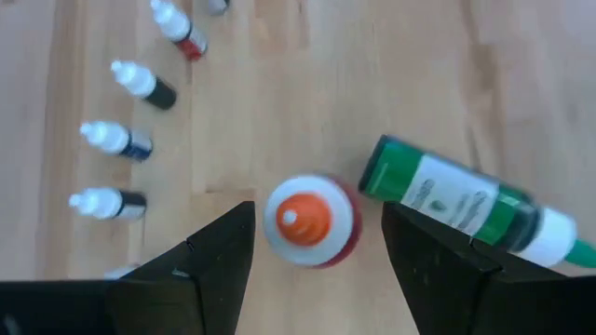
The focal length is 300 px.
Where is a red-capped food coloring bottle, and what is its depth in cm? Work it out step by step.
Position in the image: (313, 218)
Endpoints: (312, 175), (312, 266)
Span in the image = 266 − 175 = 91 px
Real span ≈ 2.7 cm
Depth = focal length × real span ÷ span in the image = 300 × 2.7 ÷ 91 = 8.9 cm
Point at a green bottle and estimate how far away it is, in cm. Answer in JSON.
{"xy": [411, 177], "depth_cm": 14.5}
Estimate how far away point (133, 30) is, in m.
0.232
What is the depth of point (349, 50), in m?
0.198
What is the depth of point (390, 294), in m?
0.167
